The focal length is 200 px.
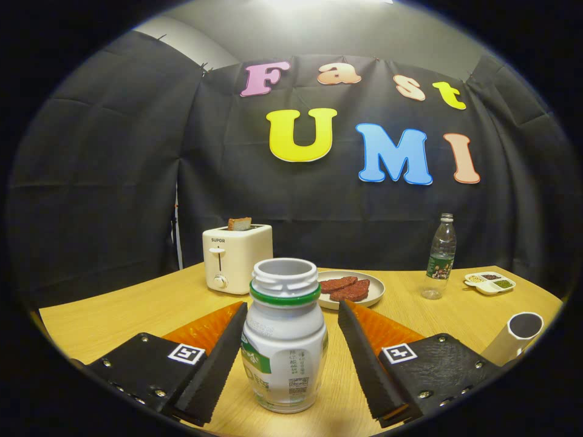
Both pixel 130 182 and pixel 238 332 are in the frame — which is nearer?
pixel 238 332

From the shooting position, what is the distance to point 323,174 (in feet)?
2.43

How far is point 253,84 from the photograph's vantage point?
0.79 metres

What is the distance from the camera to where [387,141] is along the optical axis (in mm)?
703

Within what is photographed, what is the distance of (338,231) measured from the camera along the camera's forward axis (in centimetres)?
73.2

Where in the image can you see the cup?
(514, 336)

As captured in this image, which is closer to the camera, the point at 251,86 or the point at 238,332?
the point at 238,332

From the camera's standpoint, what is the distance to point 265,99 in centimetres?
77.8

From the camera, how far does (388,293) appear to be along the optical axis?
39.5 cm

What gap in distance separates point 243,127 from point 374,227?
2.404 feet

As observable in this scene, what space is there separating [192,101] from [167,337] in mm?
1179

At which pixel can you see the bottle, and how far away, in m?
(285, 336), 0.085 m

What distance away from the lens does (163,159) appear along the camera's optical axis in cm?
71.2

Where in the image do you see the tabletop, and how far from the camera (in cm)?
[146, 309], 25.6 cm

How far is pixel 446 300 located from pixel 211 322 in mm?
487

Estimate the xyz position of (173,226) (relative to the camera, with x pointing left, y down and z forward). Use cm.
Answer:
(53.9, 3.4, 79.5)

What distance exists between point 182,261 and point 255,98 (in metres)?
0.96

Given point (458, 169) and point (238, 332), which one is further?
point (458, 169)

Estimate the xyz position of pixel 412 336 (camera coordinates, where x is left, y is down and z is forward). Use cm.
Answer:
(-6.8, 7.6, 7.7)

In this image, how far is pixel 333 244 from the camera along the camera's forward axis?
73.5cm

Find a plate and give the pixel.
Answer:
[372,297]

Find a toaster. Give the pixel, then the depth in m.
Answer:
[236,258], 0.369 m
